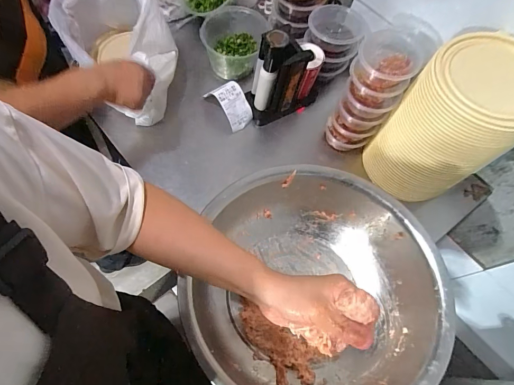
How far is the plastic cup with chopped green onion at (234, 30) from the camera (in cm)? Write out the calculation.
Edge pixels: (234, 5), (234, 81)
True size ≈ 16.3 cm
Size in pixels = 81 - 5 = 76 px
Focal length ≈ 330 px
Depth = focal length · true size / size in pixels = 330 · 16.3 / 76 = 70.8 cm
